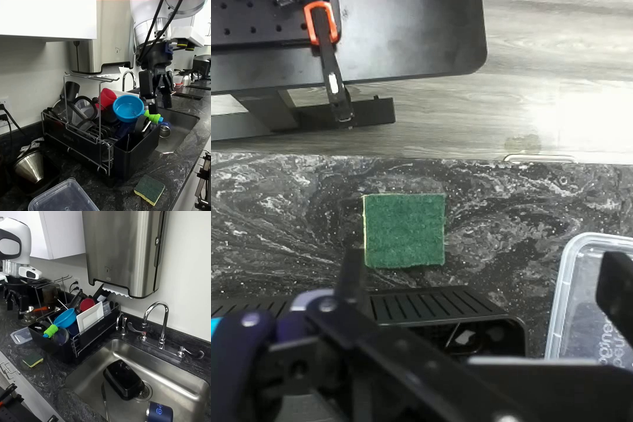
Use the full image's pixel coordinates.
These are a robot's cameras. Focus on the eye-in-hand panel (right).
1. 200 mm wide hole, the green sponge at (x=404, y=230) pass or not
Yes.
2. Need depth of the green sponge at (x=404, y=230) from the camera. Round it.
43 cm.
